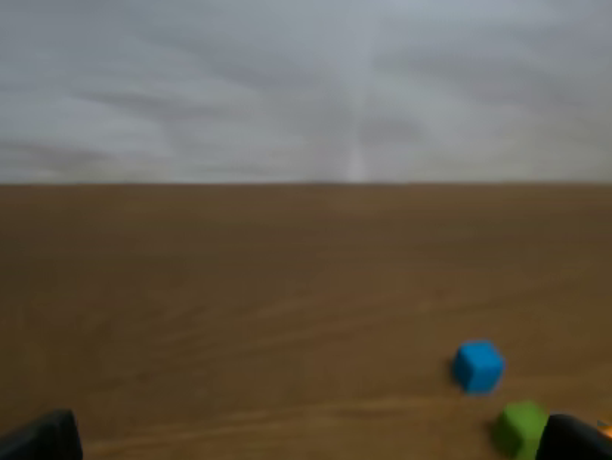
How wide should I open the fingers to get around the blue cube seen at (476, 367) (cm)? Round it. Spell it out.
Four centimetres

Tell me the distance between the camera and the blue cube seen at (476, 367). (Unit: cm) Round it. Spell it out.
Thirty-six centimetres

